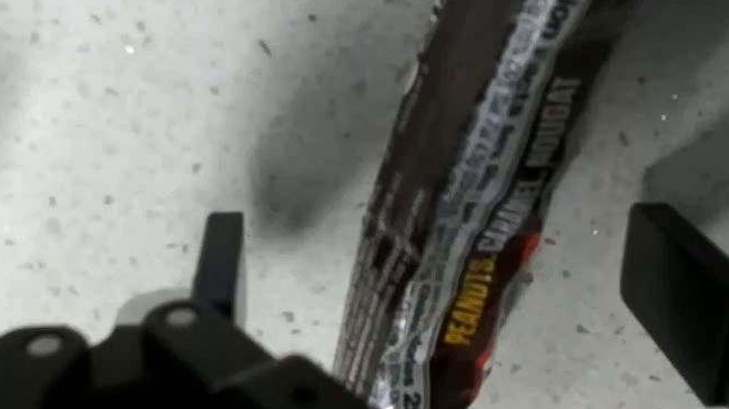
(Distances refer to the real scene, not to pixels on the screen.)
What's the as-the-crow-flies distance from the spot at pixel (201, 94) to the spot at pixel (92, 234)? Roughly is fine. 4cm.
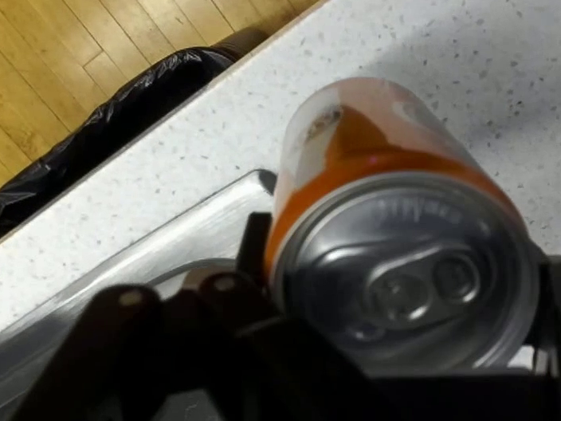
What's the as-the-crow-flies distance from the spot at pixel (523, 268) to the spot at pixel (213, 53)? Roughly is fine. 53cm.
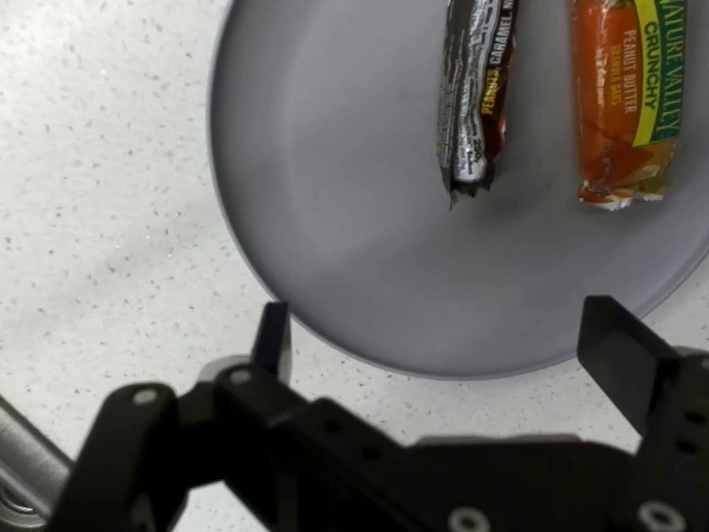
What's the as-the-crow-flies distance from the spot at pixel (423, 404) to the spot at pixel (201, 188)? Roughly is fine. 18cm.
